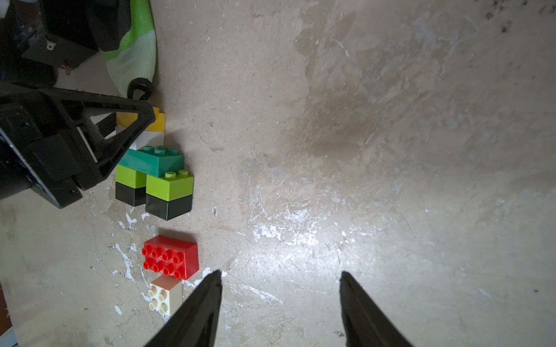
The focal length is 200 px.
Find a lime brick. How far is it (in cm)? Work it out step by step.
Location: (170, 187)
Opposite edges: (168, 172), (172, 200)
Size in pixels = √((172 − 168)² + (200 − 172)²) = 28 px
True size ≈ 2.7 cm
Depth = focal length × true size / size in pixels = 200 × 2.7 / 28 = 19.3 cm
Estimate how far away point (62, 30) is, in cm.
21.6
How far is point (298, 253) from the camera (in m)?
0.184
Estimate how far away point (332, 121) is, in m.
0.160
